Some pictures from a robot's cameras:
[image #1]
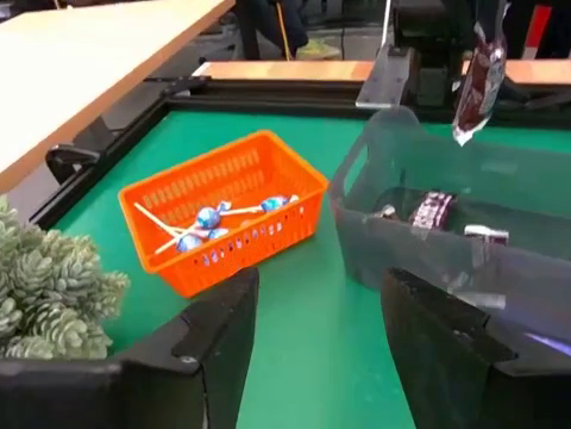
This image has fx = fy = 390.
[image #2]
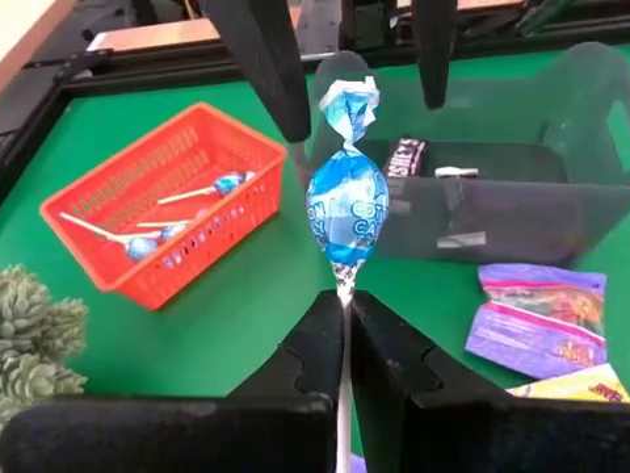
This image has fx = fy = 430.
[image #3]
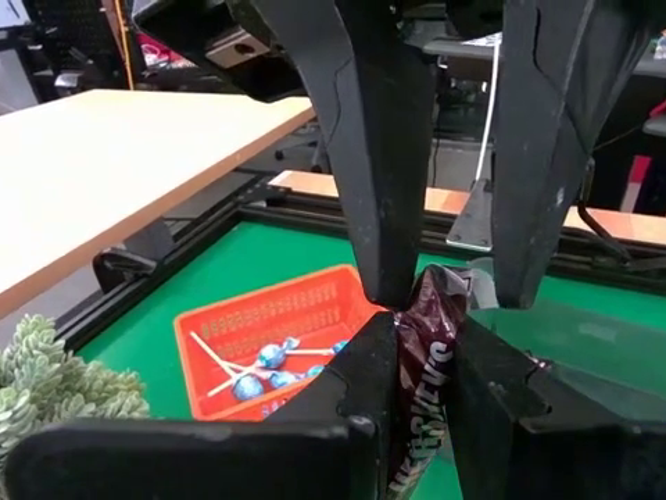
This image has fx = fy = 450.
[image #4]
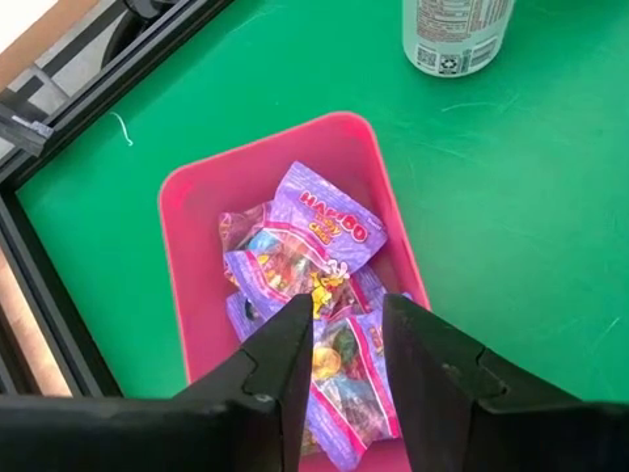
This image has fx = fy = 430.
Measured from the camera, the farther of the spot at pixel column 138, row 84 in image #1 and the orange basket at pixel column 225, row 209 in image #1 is the spot at pixel column 138, row 84 in image #1.
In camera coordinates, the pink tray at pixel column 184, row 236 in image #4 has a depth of 25.4 cm.
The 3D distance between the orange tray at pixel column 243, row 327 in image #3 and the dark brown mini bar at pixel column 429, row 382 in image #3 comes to 30.6 cm.
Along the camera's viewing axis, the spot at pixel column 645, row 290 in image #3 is 41.1 cm out.
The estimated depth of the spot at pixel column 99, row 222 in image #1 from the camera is 40.0 cm.
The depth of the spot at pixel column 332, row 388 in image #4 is 21.1 cm.
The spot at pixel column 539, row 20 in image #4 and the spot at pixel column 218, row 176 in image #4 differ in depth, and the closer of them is the spot at pixel column 218, row 176 in image #4.
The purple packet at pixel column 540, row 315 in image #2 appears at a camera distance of 24.8 cm.
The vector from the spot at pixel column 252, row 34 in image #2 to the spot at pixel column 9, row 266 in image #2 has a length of 35.1 cm.
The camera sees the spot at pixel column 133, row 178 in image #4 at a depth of 33.0 cm.
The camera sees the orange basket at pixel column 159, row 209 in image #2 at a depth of 35.2 cm.
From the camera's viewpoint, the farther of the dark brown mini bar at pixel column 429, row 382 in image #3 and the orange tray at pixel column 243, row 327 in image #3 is the orange tray.
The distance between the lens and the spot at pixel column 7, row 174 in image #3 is 78.7 cm.
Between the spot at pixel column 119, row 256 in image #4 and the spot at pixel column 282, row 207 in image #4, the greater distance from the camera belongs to the spot at pixel column 119, row 256 in image #4.
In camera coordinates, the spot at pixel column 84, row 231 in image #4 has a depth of 32.7 cm.
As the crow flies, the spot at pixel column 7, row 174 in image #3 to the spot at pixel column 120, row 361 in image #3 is 57.9 cm.
